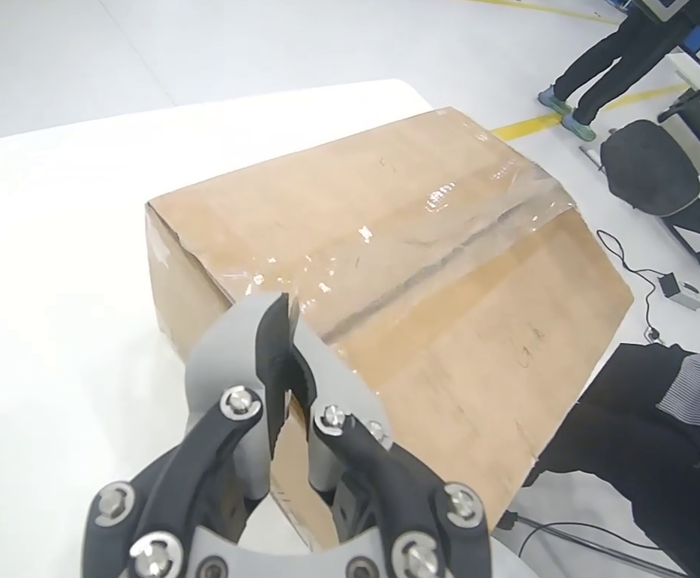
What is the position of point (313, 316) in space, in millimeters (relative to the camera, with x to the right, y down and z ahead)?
(-18, 13, 171)

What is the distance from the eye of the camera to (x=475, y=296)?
0.763 feet

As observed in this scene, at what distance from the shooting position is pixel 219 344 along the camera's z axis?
0.100 m

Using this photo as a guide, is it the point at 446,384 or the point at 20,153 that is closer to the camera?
the point at 446,384

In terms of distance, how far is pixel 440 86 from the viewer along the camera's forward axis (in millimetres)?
2348

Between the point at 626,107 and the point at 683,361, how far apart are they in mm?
3878

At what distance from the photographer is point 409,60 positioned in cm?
236.0

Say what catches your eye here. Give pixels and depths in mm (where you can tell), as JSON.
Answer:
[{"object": "clear tape", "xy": [501, 207]}, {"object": "cardboard box", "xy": [440, 179], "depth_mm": 281}]

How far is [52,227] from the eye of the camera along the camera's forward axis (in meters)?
0.312

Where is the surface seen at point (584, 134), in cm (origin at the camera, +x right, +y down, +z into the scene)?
(166.3, -109.2, 282.7)

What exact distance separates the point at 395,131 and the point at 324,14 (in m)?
2.453

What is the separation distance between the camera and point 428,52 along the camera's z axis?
8.347ft

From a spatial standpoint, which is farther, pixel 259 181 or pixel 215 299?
pixel 259 181

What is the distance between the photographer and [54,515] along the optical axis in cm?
20.7

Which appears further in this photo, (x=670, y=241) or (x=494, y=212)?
(x=670, y=241)

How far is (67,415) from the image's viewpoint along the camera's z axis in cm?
24.1

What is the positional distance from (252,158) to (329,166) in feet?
0.854

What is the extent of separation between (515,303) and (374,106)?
521mm
